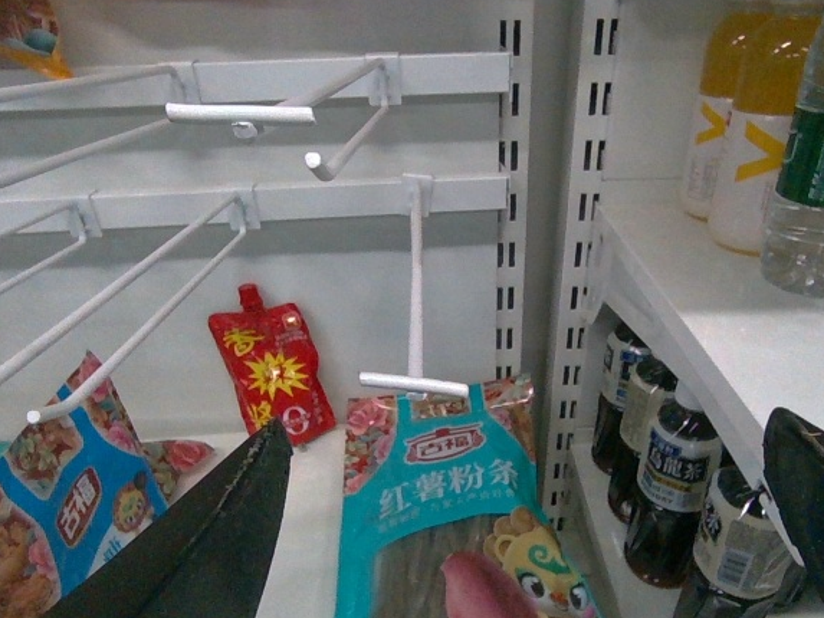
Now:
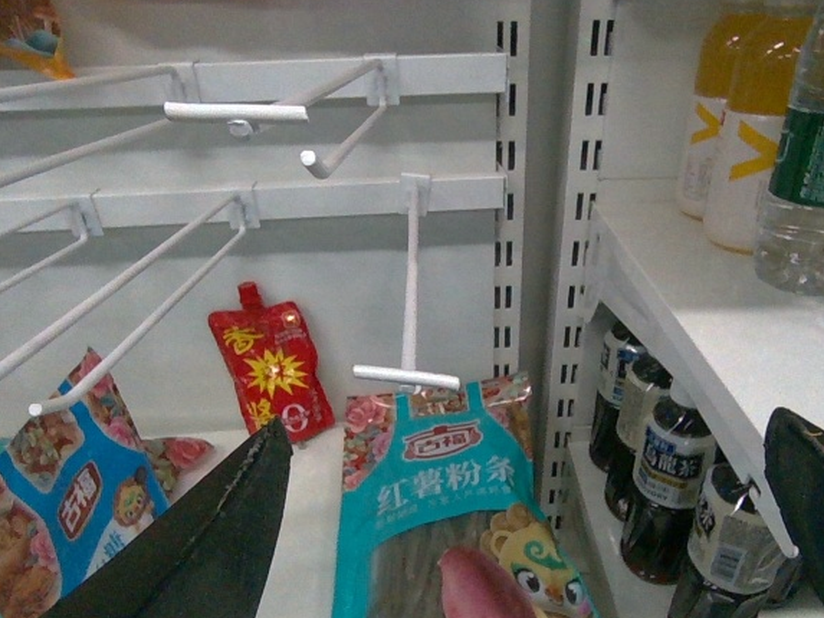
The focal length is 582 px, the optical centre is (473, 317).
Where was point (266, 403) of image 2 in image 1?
[267, 405]
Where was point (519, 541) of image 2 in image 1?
[523, 545]
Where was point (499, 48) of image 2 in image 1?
[502, 47]
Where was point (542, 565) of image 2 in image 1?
[547, 569]
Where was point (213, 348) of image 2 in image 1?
[213, 350]
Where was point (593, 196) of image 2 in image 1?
[596, 196]
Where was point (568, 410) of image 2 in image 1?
[571, 411]
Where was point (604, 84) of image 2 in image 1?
[608, 83]
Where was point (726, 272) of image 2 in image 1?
[732, 273]
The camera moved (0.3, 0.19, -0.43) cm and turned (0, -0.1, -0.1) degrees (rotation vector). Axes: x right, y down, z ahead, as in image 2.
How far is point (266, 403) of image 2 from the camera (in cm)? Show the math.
In image 1: (267, 405)
Lens distortion: small
With the camera's turn undone = (267, 405) rotated by (0, 0.1, 0.1) degrees = (268, 405)
Disparity in x = 268 − 266 = 2 px, too small to triangulate
Depth by eye ≈ 57.7 cm
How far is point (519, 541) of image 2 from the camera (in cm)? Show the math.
In image 1: (523, 545)
Lens distortion: small
With the camera's turn undone = (523, 545) rotated by (0, 0.1, 0.1) degrees = (524, 545)
Disparity in x = 524 − 519 = 5 px, too small to triangulate
Depth by eye ≈ 44.1 cm
